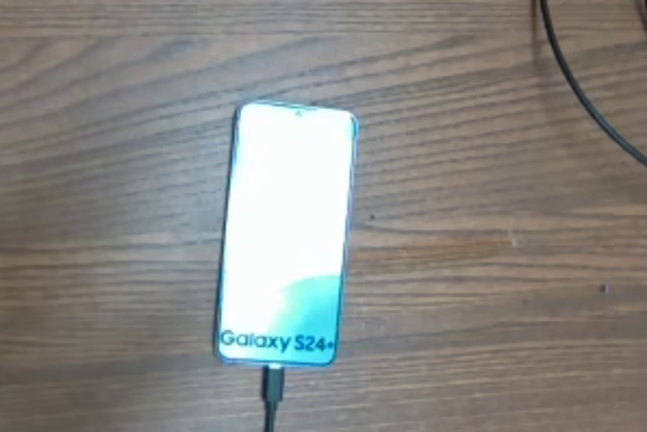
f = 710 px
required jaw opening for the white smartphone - 7.5 cm
